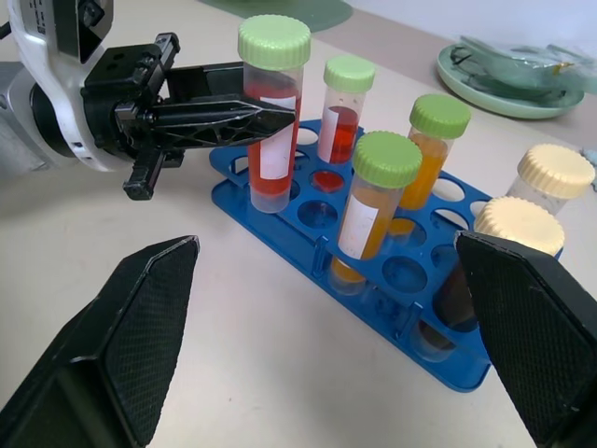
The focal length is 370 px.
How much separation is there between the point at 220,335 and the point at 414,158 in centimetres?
15.9

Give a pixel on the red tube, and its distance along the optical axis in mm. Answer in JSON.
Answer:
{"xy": [269, 140], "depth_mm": 208}

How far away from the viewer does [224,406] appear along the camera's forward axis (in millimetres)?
208

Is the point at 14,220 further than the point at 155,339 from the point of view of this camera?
Yes

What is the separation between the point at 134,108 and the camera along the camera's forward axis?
0.185 m

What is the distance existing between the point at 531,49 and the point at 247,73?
45.2 centimetres

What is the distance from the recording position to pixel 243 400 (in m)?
0.211

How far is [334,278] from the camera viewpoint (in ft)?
0.823

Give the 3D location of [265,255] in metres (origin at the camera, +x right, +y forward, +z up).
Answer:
(-0.020, 0.283, -0.023)

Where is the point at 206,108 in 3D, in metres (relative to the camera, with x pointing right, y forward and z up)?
(-0.043, 0.186, 0.059)

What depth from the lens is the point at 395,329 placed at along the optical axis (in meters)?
0.237

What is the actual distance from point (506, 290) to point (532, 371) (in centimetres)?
1.6

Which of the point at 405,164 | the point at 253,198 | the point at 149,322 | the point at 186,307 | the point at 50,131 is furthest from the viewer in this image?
the point at 253,198

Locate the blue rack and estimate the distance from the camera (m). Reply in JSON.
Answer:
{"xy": [327, 244], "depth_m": 0.233}

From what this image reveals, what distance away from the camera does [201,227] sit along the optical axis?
0.970ft

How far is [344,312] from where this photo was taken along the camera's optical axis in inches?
10.08

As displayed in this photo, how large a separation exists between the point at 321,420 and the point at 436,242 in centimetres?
12.9

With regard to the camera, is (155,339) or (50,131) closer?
(155,339)

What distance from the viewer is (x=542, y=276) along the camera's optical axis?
6.9 cm
